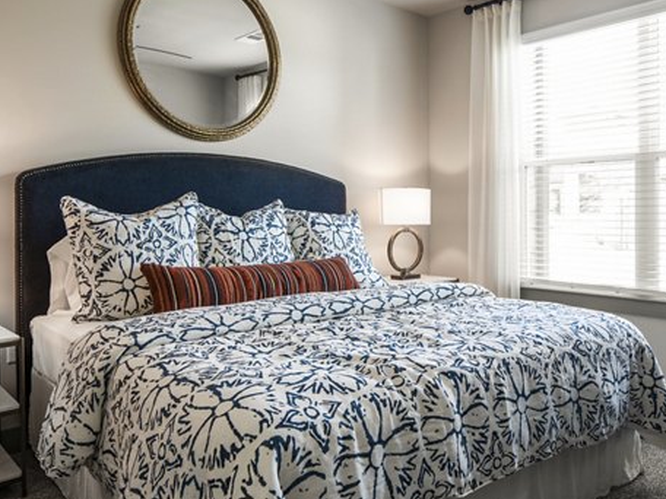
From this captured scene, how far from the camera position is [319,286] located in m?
2.78

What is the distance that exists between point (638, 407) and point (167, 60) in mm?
2853

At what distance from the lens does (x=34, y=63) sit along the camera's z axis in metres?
2.84

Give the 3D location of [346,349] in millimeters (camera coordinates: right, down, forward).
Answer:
(43, 300, 1773)

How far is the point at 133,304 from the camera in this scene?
2.48 meters

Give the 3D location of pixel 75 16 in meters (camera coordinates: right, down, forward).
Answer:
(-1.26, -1.14, 2.95)

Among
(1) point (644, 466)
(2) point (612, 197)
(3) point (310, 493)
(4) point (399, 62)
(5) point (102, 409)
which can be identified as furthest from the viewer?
(4) point (399, 62)

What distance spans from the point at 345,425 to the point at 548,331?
98cm

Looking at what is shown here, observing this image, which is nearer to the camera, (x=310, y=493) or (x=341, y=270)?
(x=310, y=493)

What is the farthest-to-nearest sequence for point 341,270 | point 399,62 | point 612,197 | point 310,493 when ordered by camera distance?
point 399,62, point 612,197, point 341,270, point 310,493

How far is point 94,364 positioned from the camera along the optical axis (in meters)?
1.82

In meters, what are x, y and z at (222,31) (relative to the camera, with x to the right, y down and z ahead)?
(-0.64, -1.27, 3.45)

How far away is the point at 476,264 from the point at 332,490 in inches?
120

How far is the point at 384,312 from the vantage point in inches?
94.3

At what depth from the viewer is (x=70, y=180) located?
9.45 feet

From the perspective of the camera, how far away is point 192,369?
1.57 meters

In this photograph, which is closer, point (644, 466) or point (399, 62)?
point (644, 466)

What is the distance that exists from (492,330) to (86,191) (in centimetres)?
204

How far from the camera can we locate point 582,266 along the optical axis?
3.67 m

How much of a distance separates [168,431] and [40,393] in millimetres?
1475

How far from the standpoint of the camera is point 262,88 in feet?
11.9

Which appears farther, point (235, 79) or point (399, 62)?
point (399, 62)

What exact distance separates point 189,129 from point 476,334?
2.10 meters
